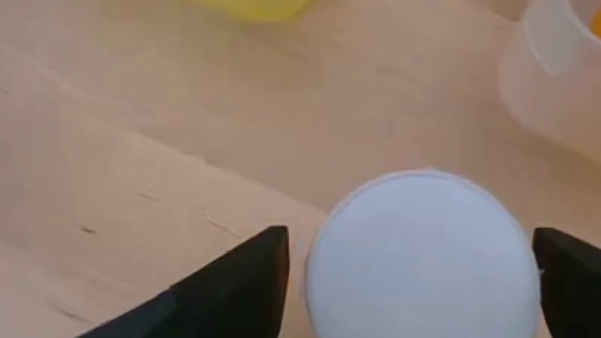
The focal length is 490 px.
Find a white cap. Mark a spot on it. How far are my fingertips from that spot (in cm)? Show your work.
Where the fingertips would meet: at (421, 244), depth ≈ 10.9 cm
White cap: at (425, 284), depth ≈ 9.0 cm
Forward = object depth − fingertip depth = 9.0 − 10.9 = -1.9 cm
Right of the fingertips ≈ -0.1 cm
Down from the fingertips ≈ 0.4 cm
Straight-line distance = √(forward² + right² + down²) = √((-1.9)² + (-0.1)² + 0.4²) = 1.9 cm
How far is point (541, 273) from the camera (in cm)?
9.9
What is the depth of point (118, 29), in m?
0.169
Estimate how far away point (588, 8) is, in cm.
18.8
